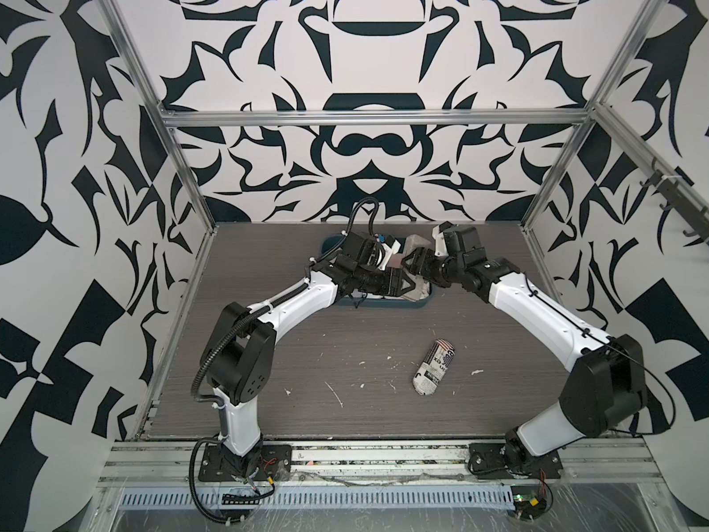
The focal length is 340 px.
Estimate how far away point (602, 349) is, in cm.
46.4
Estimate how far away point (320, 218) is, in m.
1.271
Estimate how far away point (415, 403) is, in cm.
84.2
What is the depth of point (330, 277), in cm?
64.3
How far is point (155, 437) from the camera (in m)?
0.812
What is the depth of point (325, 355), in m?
0.925
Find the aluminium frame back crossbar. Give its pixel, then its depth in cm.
(167, 117), 92.9 cm
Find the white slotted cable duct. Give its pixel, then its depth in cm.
(352, 497), 71.8 cm
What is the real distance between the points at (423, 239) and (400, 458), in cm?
51.9
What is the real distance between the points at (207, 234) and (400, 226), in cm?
72.6
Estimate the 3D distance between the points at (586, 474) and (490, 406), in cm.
22.5
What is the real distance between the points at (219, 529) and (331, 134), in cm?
100.2
